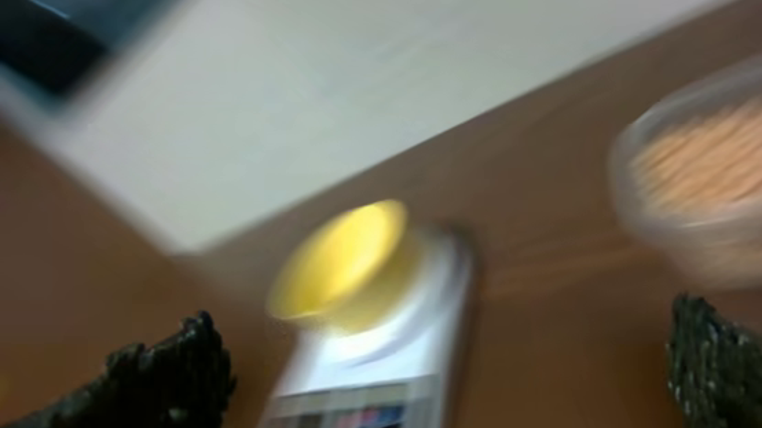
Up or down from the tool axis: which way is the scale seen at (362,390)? down
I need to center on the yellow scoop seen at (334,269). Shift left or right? left
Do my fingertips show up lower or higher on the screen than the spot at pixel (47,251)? lower
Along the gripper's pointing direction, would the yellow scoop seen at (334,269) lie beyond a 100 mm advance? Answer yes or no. yes
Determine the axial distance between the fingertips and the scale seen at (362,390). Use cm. approx. 15.0 cm
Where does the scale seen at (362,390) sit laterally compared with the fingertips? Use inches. left by 2.0 in
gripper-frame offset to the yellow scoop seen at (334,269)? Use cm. left by 9.0 cm; down by 15.2 cm; forward by 25.7 cm
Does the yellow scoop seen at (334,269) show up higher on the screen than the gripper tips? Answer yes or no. yes
